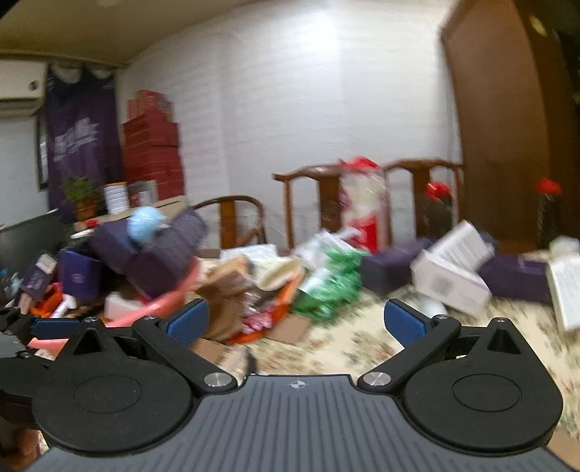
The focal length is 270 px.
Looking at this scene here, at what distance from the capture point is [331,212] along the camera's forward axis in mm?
1188

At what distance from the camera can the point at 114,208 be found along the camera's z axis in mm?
1231

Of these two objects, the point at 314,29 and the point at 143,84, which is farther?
the point at 143,84

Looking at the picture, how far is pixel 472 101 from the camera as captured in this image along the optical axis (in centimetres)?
106.8

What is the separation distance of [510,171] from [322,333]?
1.040 m

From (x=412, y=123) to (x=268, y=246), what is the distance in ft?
3.786

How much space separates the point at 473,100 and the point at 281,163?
1.153 m

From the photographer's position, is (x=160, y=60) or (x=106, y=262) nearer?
(x=106, y=262)

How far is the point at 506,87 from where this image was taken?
703 millimetres

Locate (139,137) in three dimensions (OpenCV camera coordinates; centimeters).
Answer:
(-100.0, -60.1, 140.2)

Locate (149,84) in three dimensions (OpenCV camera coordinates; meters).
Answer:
(-1.157, -1.151, 1.635)

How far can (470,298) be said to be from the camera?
12.78 inches

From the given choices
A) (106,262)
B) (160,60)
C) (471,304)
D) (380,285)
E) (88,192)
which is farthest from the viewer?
(160,60)

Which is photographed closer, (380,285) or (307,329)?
(307,329)

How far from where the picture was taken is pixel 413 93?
1.314m

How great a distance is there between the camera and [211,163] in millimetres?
1716

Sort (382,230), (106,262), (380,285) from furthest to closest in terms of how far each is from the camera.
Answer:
(382,230), (380,285), (106,262)

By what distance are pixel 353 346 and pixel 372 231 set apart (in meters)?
0.330

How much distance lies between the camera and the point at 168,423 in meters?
0.037

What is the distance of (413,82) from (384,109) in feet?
0.863

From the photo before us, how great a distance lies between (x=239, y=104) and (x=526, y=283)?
1.692 meters

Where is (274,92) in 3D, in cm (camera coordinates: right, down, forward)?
(-14.4, -83.7, 145.8)

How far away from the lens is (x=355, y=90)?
4.429 feet
